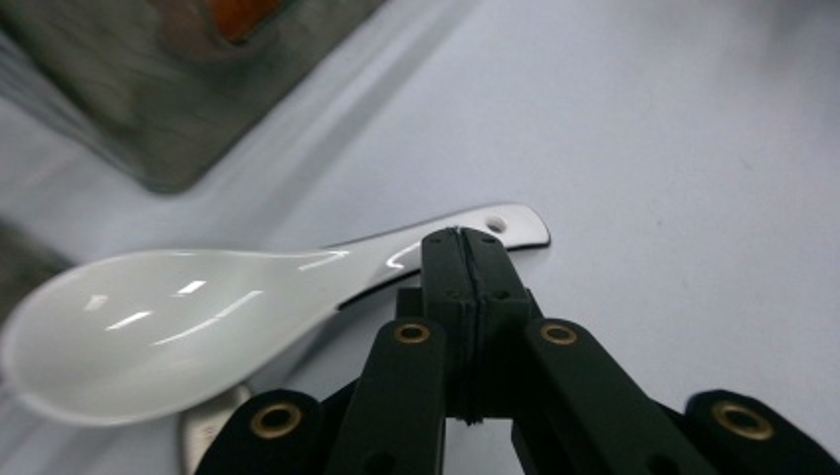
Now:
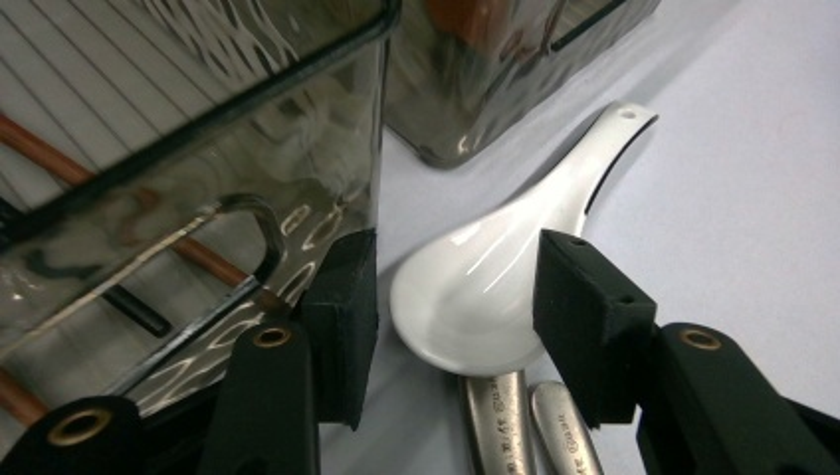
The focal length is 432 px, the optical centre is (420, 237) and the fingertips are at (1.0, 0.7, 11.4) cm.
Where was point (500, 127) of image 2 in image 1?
[230, 135]
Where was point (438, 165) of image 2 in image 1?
[163, 191]
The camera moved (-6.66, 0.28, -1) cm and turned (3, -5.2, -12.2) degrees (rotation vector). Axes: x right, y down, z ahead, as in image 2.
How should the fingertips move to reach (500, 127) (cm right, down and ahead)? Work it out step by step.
Same point in image 1: (230, 135)
Lens distortion: small
Corrected for the turn = (230, 135) rotated by (-3, 5.2, 12.2) degrees = (299, 129)
Parallax in x = 299 − 500 = -201 px
Pixels from centre = 299 − 420 = -121 px
Depth = (focal length × move right − pixels from centre × move ahead) ÷ parallax = (432 × (-6.66) − (-121) × (-1)) ÷ (-201) = (-2877.12 − 121) ÷ (-201) = -2998.12 ÷ (-201) = 14.9 cm
Right of the camera = (x − centre x) × depth ÷ focal length = (500 − 420) × 14.9 ÷ 432 = 2.8 cm
Down from the camera = (y − centre y) × depth ÷ focal length = (127 − 237) × 14.9 ÷ 432 = -3.8 cm
From the fingertips = (right, down, depth) − fingertips = (2.8, -3.8, 14.9) − (1.0, 0.7, 11.4) = (1.8, -4.5, 3.5) cm
Between the fingers? no
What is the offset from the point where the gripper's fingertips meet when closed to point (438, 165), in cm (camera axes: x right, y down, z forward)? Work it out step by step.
Same point in image 1: (163, 191)
Lens distortion: small
Corrected for the turn = (163, 191) rotated by (-3, 5.2, 12.2) degrees = (227, 169)
Parallax in x = 227 − 438 = -211 px
Pixels from centre = 227 − 420 = -193 px
Depth = (focal length × move right − pixels from centre × move ahead) ÷ parallax = (432 × (-6.66) − (-193) × (-1)) ÷ (-211) = (-2877.12 − 193) ÷ (-211) = -3070.12 ÷ (-211) = 14.6 cm
Right of the camera = (x − centre x) × depth ÷ focal length = (438 − 420) × 14.6 ÷ 432 = 0.6 cm
Down from the camera = (y − centre y) × depth ÷ focal length = (165 − 237) × 14.6 ÷ 432 = -2.4 cm
From the fingertips = (right, down, depth) − fingertips = (0.6, -2.4, 14.6) − (1.0, 0.7, 11.4) = (-0.4, -3.1, 3.2) cm
Between the fingers? no
